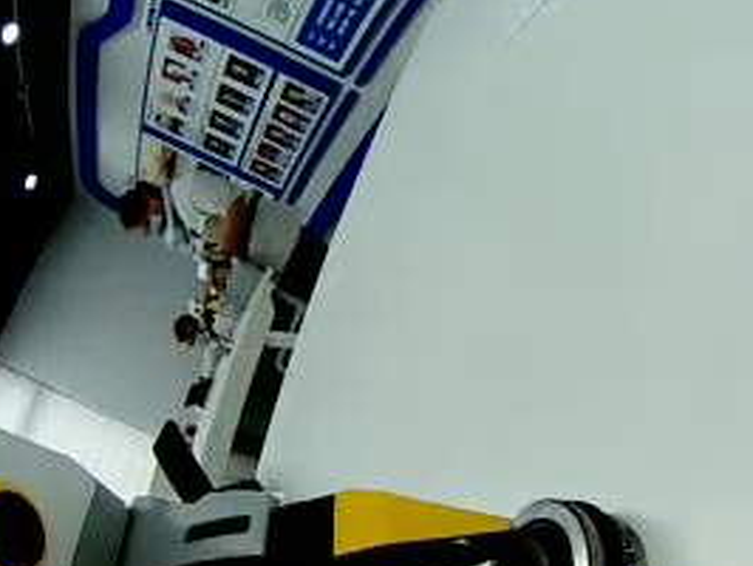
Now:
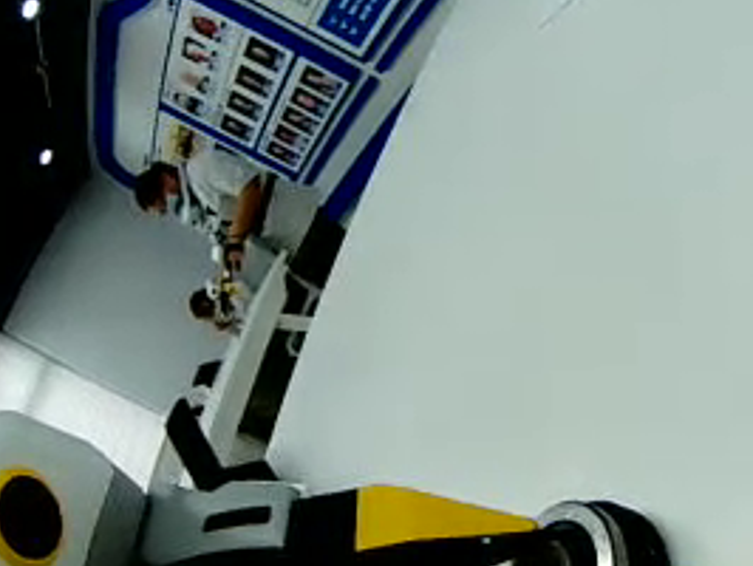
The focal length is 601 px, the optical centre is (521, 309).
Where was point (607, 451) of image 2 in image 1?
[577, 455]
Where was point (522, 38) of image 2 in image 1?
[493, 47]
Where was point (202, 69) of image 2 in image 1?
[183, 89]
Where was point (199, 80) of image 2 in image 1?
[180, 100]
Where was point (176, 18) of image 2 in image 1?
[155, 39]
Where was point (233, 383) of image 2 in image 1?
[224, 402]
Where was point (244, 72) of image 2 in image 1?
[225, 90]
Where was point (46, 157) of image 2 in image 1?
[31, 181]
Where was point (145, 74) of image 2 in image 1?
[127, 96]
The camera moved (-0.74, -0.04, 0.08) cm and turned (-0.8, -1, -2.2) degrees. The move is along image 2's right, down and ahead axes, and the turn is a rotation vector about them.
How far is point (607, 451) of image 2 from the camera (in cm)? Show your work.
In image 1: (577, 455)
Lens distortion: small
Corrected for the turn = (577, 455) rotated by (0.8, 1, 2.2) degrees = (582, 449)
Shift in x = 582 − 607 = -25 px
Pixels from centre = 582 − 521 = 61 px
Depth = (focal length × move right − pixels from centre × move ahead) / shift = (601 × (-0.74) − 61 × 0.08) / (-25) = (-444.74 − 4.88) / (-25) = -449.62 / (-25) = 18.0 cm
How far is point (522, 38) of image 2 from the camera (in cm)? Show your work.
In image 1: (493, 47)
Lens distortion: too large to triangulate
Depth ≈ 48.5 cm
